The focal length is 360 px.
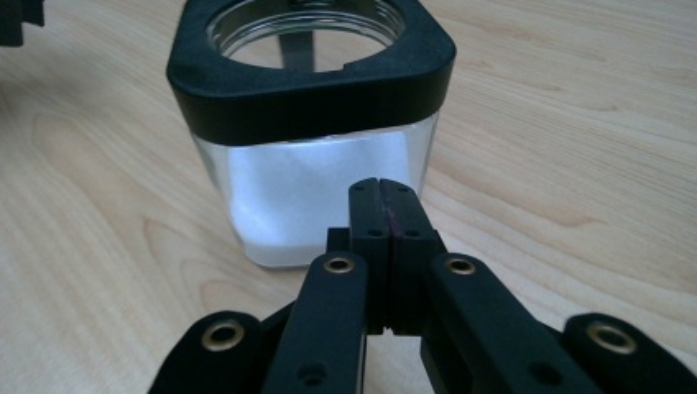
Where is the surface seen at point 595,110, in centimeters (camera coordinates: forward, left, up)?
(20.7, -14.5, 5.1)

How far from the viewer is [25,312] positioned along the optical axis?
0.426 feet

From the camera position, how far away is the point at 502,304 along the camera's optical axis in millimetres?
62

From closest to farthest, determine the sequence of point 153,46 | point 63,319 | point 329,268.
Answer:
point 329,268, point 63,319, point 153,46

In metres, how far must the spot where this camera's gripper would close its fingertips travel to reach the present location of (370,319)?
0.04

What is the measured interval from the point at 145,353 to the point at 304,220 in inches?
2.91

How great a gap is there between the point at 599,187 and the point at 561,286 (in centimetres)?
6.3

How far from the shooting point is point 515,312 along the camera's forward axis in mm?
60

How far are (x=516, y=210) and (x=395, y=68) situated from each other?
10.4cm

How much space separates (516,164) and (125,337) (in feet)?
0.60

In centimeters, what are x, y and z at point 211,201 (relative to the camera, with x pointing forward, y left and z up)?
(16.5, 6.3, -0.1)

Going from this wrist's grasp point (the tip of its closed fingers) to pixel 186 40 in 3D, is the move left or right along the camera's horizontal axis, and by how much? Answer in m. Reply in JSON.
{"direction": "left", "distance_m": 0.052}

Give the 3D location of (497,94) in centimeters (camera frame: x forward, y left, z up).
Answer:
(21.9, -9.3, 6.4)

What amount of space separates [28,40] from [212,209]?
252 millimetres

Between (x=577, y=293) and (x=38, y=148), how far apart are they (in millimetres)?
267

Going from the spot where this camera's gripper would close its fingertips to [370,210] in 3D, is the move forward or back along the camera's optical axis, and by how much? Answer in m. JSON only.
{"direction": "back", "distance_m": 0.022}

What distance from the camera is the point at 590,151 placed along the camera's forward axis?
0.18 meters

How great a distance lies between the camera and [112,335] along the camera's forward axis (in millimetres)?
124

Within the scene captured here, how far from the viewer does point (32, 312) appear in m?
0.13

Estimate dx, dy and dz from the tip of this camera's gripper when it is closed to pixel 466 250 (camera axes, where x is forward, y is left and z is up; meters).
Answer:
(0.033, -0.039, -0.013)

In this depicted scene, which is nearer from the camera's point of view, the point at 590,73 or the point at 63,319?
the point at 63,319

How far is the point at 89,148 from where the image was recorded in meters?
0.19

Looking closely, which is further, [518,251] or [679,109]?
[679,109]

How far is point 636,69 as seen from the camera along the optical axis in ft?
0.77

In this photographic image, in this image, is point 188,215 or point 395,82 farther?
point 188,215

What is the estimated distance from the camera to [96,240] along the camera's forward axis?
151 mm

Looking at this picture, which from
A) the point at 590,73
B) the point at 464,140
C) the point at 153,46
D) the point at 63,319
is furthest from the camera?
the point at 153,46
